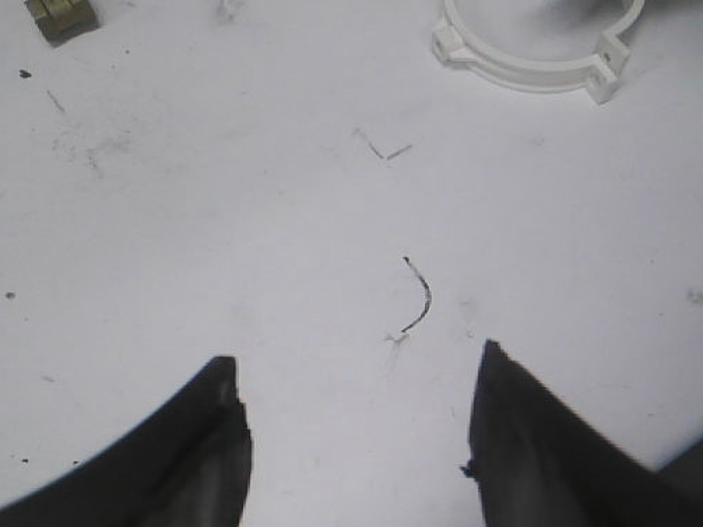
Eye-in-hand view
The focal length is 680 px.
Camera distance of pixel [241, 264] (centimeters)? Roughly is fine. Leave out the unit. 36
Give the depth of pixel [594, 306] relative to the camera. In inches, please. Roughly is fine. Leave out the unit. 14
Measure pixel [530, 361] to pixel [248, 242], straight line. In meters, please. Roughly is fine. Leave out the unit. 0.16
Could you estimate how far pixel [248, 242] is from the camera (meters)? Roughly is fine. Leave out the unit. 0.37
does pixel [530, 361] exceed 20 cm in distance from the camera yes
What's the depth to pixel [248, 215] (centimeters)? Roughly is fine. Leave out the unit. 37
